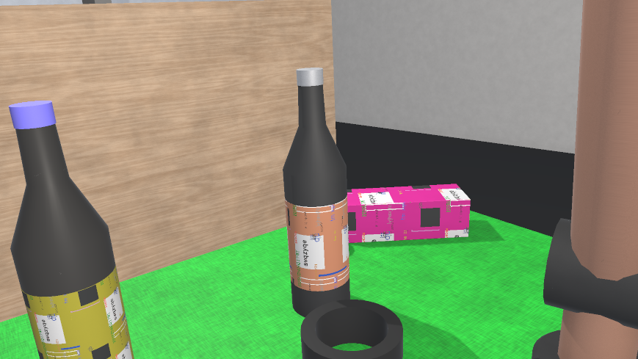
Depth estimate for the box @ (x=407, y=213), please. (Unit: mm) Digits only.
793
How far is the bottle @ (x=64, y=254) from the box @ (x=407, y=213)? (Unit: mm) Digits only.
531
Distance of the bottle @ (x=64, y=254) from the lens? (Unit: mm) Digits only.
392
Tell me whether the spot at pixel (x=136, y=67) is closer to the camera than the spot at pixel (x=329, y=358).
No
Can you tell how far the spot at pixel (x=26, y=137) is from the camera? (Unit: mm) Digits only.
381
